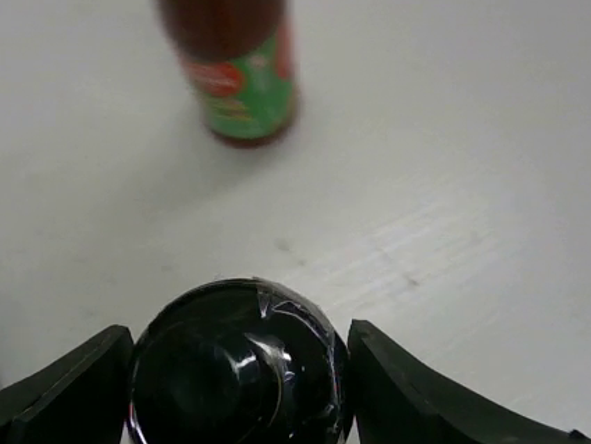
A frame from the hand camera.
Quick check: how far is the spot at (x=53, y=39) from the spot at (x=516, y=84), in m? 0.265
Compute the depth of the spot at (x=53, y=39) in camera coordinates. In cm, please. 32.6
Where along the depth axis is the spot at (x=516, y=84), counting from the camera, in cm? 30.1
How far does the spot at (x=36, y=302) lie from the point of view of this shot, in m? 0.276
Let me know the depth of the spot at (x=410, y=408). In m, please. 0.090
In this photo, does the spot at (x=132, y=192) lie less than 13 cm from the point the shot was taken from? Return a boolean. false
